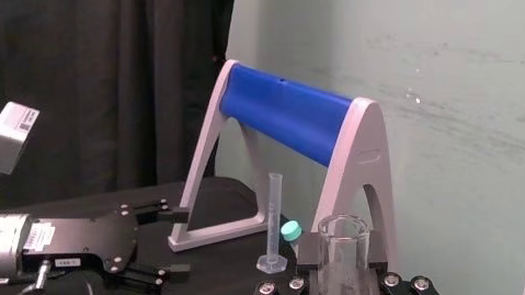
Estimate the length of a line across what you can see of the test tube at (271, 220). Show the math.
Physical size ≈ 13.9 cm
Opposite edges: (271, 173), (271, 273)
Size in pixels = 273 − 173 = 100 px
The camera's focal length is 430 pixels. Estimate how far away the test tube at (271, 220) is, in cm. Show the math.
Distance = focal length × physical size / size in pixels = 430 × 13.9 / 100 = 59.8 cm
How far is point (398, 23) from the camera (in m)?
0.87
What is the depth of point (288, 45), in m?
1.22
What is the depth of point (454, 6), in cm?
75.8
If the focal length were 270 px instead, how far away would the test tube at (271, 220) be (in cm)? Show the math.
Distance = focal length × physical size / size in pixels = 270 × 13.9 / 100 = 37.5 cm
